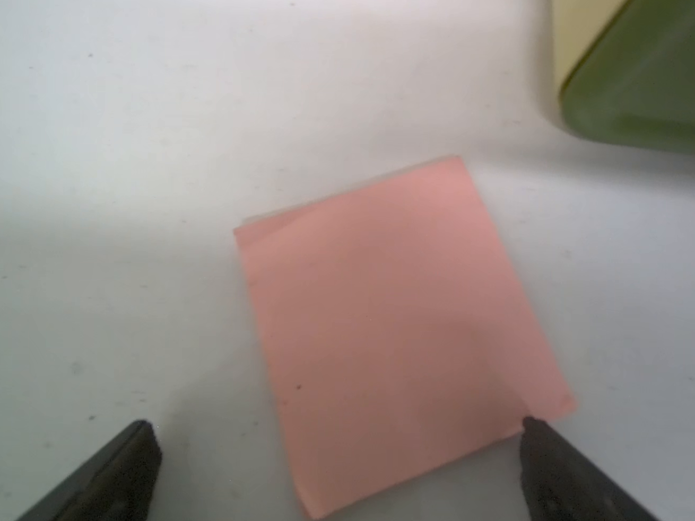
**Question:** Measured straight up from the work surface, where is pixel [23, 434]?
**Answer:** Its height is 0 millimeters.

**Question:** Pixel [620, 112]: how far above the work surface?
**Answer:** It's 15 millimeters up.

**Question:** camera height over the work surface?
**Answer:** The camera is at 106 millimeters.

